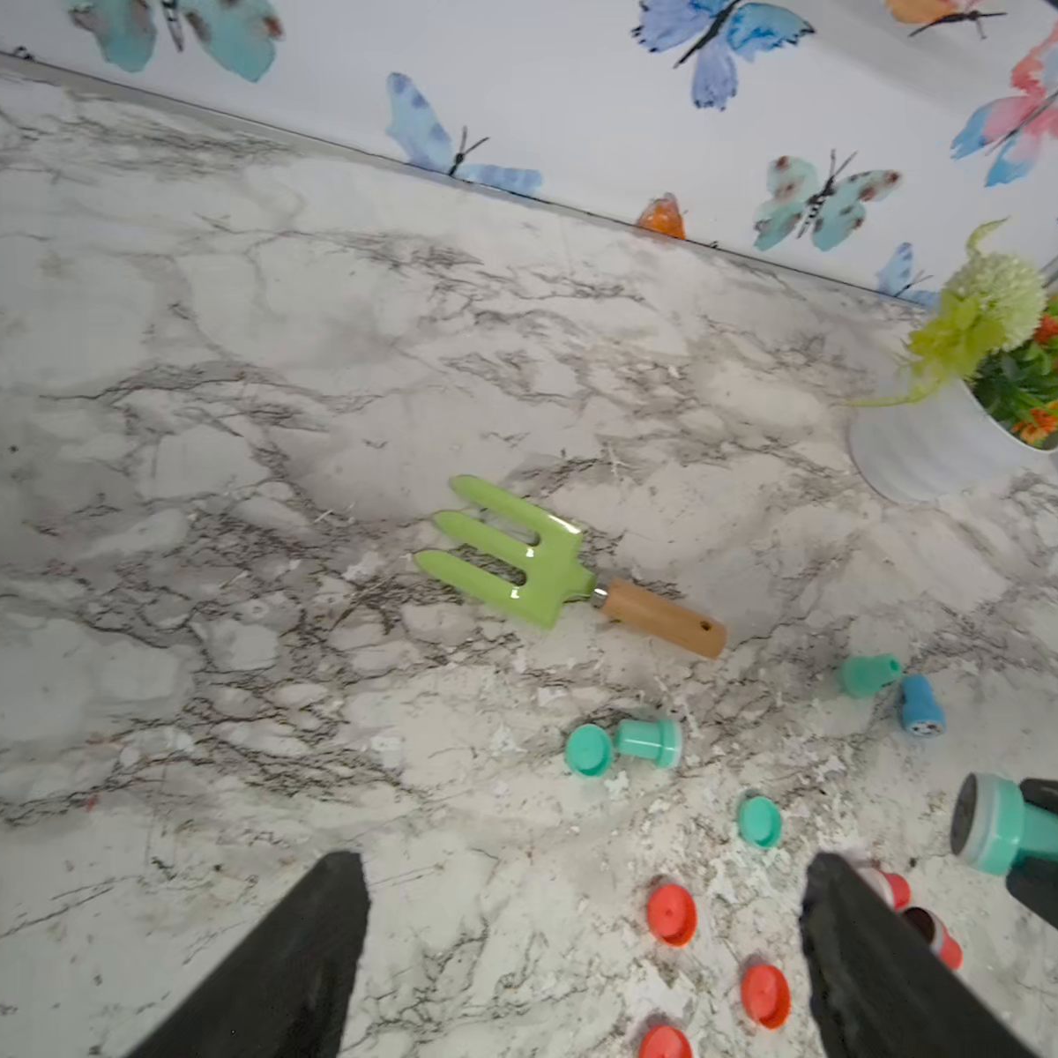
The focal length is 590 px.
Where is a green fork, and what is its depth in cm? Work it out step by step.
Location: (560, 582)
Edges: (433, 515), (715, 656)
Size in the image = √((715 - 433)² + (656 - 515)²) = 315 px
Actual size ≈ 18.8 cm
Distance from the camera = focal length · actual size / size in the image = 590 · 18.8 / 315 = 35.2 cm
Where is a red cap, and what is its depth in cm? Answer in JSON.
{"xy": [765, 994], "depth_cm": 31.8}
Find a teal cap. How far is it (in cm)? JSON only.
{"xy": [759, 813], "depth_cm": 35.6}
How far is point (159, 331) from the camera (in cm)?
33.1
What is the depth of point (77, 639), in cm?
26.2
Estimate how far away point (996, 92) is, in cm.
52.9
